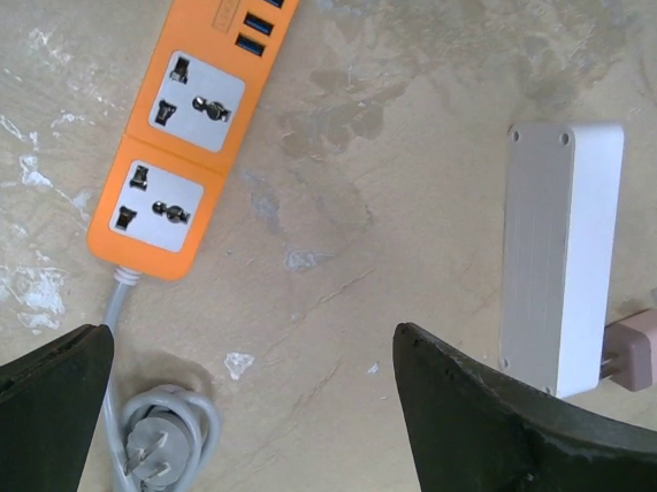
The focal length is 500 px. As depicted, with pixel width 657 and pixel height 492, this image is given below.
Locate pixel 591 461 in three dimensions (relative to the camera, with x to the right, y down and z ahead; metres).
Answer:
(0.030, 0.025, 0.059)

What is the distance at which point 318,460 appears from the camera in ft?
1.028

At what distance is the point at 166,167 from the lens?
0.212 meters

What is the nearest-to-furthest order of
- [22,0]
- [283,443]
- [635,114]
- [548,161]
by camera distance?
[22,0] < [548,161] < [283,443] < [635,114]

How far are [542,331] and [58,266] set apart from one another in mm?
268

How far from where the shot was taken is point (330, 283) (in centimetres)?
28.6

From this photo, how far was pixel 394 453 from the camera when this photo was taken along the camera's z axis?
0.331m

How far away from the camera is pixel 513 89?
0.961 ft

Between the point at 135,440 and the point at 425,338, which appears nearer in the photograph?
the point at 425,338

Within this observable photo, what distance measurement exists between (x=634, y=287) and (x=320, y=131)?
0.252 m

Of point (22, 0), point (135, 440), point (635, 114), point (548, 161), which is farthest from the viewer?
point (635, 114)

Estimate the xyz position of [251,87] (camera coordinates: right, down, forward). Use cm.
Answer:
(-3.4, -7.0, 21.6)

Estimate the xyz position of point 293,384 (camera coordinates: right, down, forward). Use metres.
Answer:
(-0.021, 0.083, 0.294)

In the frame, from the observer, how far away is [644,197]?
34.3cm

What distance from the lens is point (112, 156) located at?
0.231 meters

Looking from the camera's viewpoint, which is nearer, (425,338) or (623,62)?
(425,338)

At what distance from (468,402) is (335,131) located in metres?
0.194

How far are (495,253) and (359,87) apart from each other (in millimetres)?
134

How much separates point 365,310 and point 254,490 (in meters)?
0.133

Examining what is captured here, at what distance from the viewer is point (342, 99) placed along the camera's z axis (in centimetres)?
26.2

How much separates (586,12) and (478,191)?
11.6 centimetres

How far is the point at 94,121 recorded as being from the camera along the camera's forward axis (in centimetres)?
22.5

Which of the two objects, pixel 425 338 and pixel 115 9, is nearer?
pixel 425 338
